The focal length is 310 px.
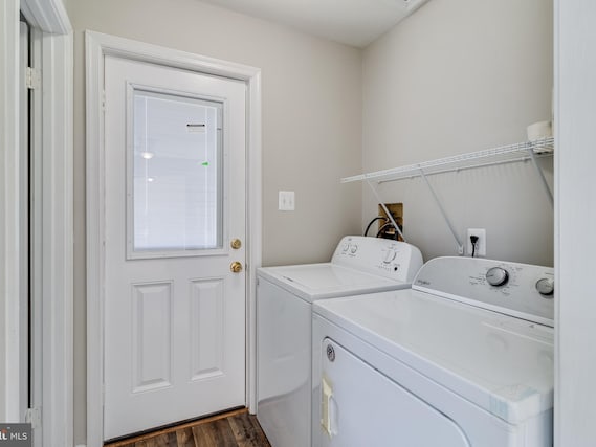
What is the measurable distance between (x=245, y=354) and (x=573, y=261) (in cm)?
177

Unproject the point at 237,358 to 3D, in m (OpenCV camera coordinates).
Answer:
(-0.38, 0.84, 1.90)

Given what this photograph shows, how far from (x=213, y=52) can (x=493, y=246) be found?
1800mm

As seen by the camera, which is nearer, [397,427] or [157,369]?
[397,427]

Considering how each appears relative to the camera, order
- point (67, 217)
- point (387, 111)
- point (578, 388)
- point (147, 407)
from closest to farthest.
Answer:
1. point (578, 388)
2. point (67, 217)
3. point (147, 407)
4. point (387, 111)

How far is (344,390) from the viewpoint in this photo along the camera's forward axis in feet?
3.29

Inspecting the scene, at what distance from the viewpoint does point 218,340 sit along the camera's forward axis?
1.85 metres

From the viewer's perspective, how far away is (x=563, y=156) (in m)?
0.55

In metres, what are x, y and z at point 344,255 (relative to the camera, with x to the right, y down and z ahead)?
(0.29, 0.20, 1.94)

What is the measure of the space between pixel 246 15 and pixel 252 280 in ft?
5.27

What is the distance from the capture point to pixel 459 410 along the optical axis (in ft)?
2.12

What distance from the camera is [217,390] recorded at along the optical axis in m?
1.86

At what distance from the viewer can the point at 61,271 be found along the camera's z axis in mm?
1394

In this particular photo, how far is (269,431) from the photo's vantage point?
1628mm

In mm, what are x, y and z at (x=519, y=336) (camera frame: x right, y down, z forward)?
(623, 319, 877)

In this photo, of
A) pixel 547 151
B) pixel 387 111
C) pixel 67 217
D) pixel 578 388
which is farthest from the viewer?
pixel 387 111

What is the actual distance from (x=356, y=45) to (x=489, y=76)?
3.52 ft

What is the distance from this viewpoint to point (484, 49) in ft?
4.72

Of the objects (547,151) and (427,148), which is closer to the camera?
(547,151)

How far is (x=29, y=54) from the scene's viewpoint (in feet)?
4.44

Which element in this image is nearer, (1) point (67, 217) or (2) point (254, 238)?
(1) point (67, 217)

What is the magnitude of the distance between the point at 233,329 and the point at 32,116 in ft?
4.81

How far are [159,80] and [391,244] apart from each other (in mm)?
1549
